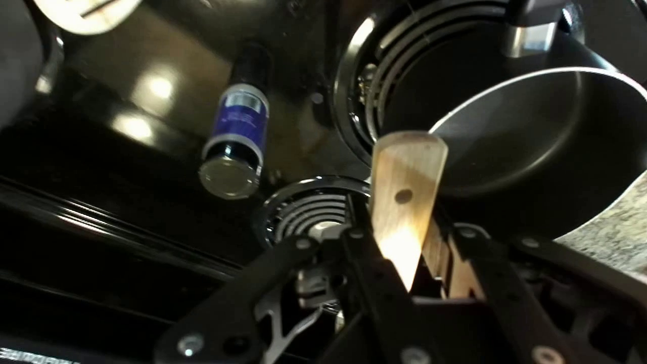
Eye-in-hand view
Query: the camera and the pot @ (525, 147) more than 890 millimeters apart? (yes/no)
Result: no
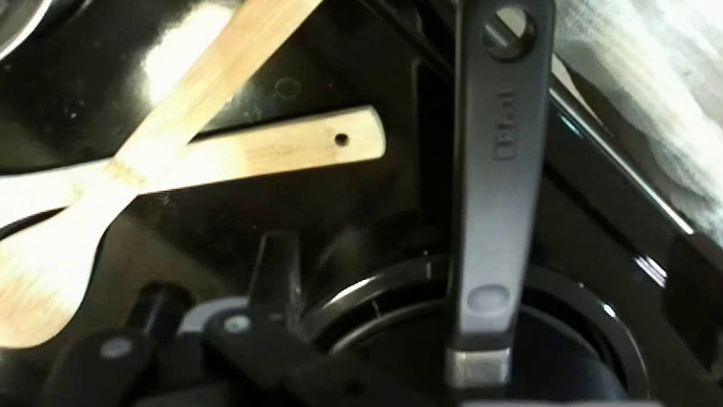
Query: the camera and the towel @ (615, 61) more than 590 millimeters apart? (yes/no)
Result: no
